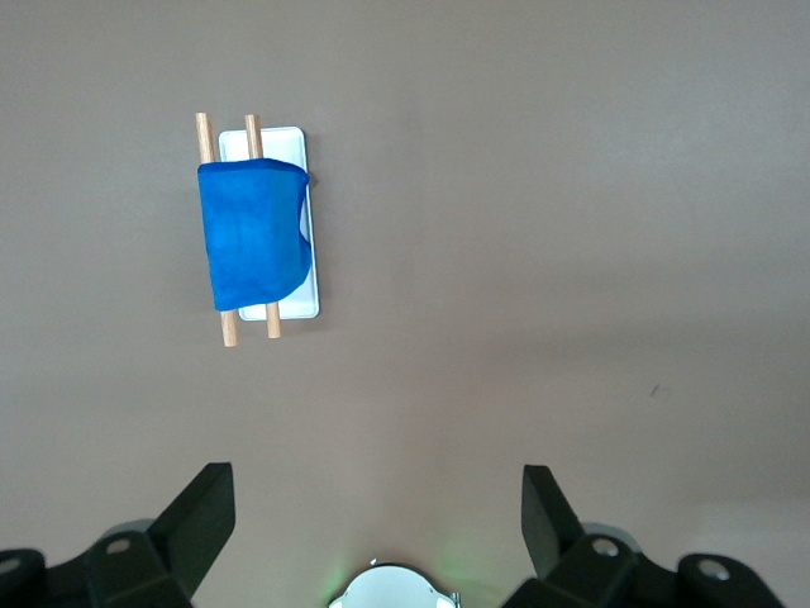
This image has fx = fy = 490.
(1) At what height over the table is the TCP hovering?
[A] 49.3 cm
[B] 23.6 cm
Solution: A
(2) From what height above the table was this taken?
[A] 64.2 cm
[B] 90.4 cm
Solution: A
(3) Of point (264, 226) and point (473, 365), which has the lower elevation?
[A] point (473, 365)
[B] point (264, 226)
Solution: A
